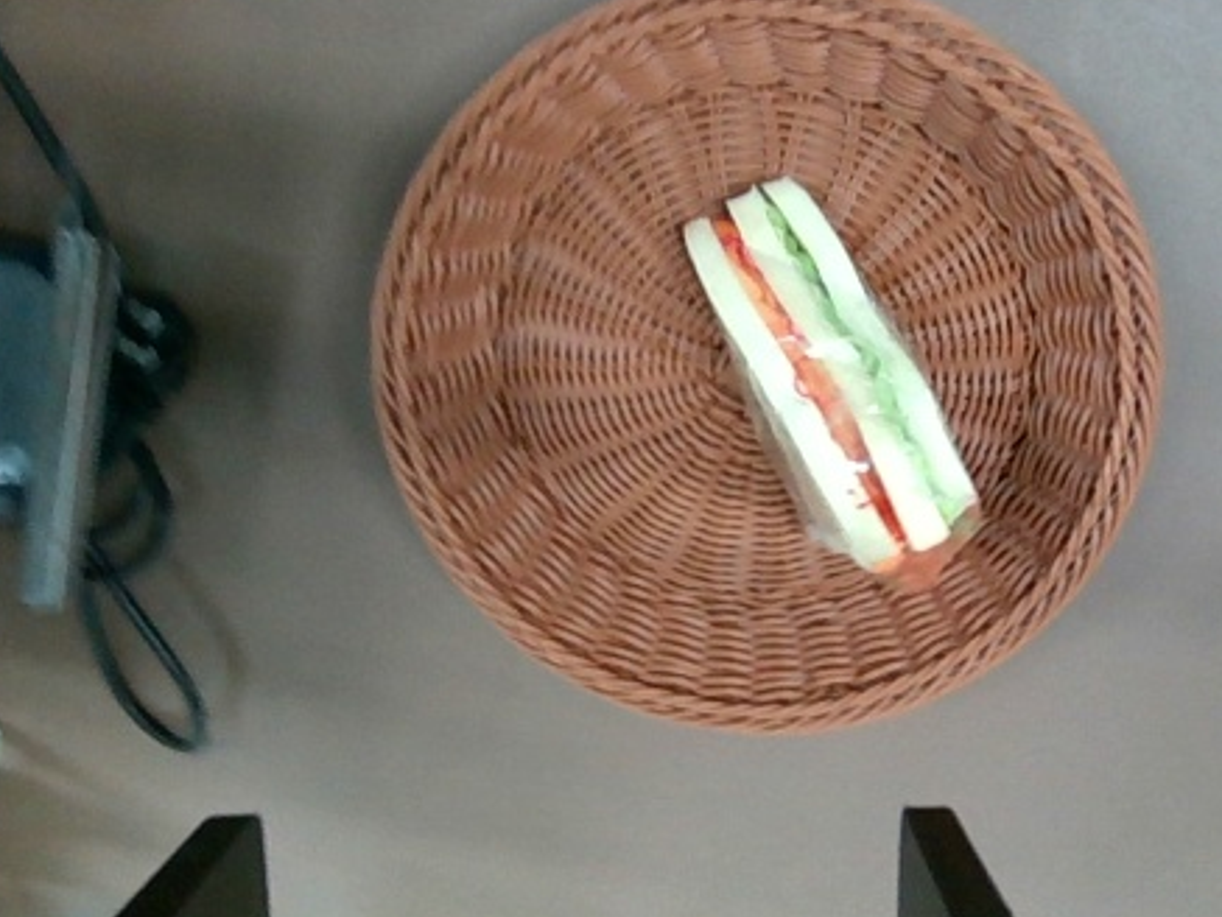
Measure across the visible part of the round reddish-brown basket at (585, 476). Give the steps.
Actual size ≈ 28.8 cm
Endpoints: (376, 352), (1159, 352)
Size in pixels = 1159 − 376 = 783 px
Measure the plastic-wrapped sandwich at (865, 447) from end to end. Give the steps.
Actual size ≈ 15.6 cm
Endpoints: (739, 195), (933, 583)
Size in pixels = √((933 − 739)² + (583 − 195)²) = 434 px
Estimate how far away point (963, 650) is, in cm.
43.5
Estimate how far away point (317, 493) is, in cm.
49.1
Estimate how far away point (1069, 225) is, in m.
0.38
